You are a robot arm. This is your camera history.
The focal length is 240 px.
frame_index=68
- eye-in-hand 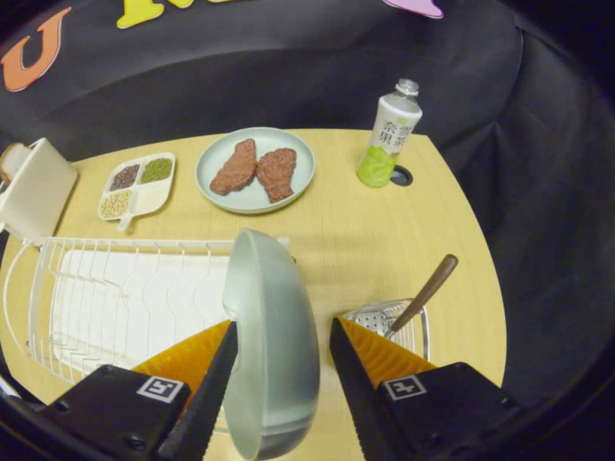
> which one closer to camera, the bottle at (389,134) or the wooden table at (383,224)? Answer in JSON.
{"answer": "bottle"}
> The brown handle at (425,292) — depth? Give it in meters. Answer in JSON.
{"answer_m": 0.191}
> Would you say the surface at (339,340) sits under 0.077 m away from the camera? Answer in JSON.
{"answer": false}
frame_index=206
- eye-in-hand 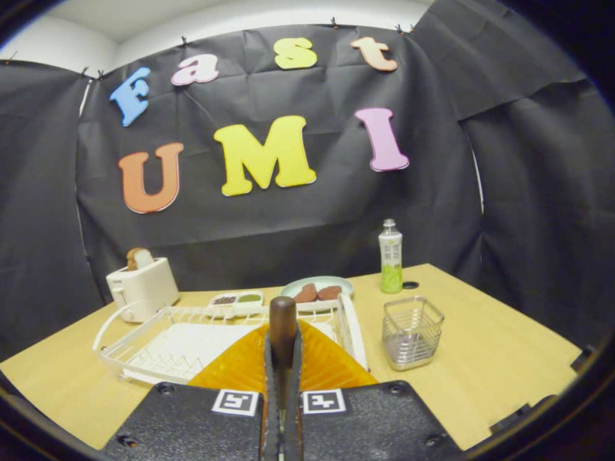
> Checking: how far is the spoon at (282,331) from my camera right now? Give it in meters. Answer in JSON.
{"answer_m": 0.112}
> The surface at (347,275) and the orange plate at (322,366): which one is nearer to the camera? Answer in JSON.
{"answer": "orange plate at (322,366)"}
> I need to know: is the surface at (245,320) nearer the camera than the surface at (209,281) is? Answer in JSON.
{"answer": true}
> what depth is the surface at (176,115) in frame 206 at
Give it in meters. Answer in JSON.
{"answer_m": 0.770}
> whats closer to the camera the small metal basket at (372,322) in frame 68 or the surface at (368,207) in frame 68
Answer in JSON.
{"answer": "small metal basket at (372,322) in frame 68"}
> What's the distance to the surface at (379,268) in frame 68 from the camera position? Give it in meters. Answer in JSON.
{"answer_m": 0.343}
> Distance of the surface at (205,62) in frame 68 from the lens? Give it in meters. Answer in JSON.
{"answer_m": 0.361}
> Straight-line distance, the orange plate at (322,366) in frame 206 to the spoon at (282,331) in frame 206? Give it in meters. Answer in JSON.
{"answer_m": 0.031}
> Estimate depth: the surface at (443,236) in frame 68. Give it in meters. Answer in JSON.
{"answer_m": 0.387}
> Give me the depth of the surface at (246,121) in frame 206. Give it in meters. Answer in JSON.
{"answer_m": 0.812}
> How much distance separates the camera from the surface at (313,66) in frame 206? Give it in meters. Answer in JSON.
{"answer_m": 0.811}
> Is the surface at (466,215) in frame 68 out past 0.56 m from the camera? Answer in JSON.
{"answer": false}
